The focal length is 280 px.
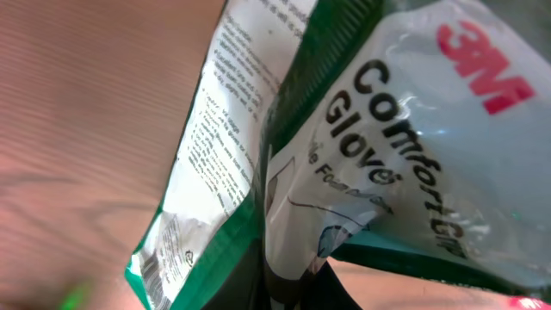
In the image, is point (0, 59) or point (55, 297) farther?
point (55, 297)

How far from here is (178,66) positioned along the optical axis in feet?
0.725

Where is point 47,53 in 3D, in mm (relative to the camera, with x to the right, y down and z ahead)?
(-185, -81, 222)

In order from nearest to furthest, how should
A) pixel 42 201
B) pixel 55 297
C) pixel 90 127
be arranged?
pixel 90 127 < pixel 42 201 < pixel 55 297

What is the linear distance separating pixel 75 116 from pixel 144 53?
0.278 feet

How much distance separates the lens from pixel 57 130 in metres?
0.242

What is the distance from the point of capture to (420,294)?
0.922 feet

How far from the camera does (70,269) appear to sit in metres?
0.291

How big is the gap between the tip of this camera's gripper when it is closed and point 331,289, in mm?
36

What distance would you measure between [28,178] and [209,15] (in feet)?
0.746

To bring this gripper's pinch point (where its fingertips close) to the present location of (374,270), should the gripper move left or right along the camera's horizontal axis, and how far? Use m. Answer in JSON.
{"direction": "right", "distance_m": 0.097}

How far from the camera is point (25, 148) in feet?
0.818

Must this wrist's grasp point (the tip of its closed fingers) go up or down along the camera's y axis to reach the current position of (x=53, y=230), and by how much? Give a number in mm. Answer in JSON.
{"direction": "down", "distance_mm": 41}

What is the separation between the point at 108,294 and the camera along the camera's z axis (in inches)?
11.81

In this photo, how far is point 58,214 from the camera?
10.65 inches

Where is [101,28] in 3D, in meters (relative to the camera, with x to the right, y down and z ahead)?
(-0.137, -0.098, 0.214)

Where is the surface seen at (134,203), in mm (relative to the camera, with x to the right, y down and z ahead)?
(-135, 45, 262)

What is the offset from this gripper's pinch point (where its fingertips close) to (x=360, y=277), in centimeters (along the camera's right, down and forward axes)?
(8.3, 8.8, 18.2)

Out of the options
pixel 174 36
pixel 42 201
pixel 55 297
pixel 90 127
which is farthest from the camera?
pixel 55 297

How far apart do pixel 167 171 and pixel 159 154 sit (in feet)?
0.055

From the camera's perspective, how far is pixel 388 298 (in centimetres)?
28.4

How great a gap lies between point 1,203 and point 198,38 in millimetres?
255

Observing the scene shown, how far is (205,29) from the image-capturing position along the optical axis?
211mm

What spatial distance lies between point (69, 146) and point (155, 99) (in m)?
0.095

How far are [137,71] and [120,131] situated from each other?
5.4cm

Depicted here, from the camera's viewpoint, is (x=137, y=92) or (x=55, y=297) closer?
(x=137, y=92)

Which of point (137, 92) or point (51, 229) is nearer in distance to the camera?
point (137, 92)
